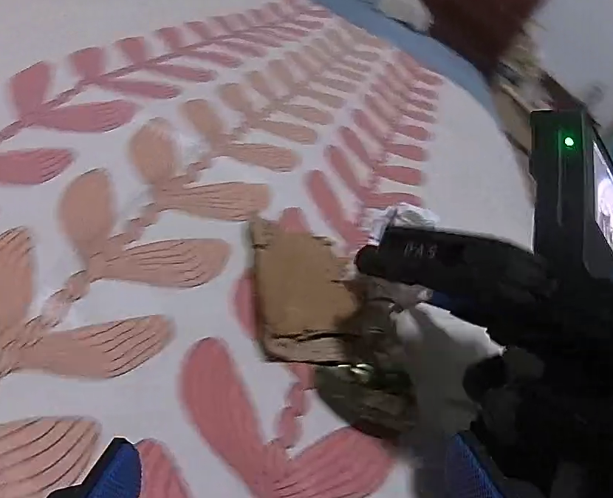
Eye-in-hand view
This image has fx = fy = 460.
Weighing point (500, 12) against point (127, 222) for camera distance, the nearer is point (127, 222).
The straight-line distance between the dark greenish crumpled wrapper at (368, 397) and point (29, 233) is 189 mm.
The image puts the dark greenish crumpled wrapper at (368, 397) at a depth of 210 mm.
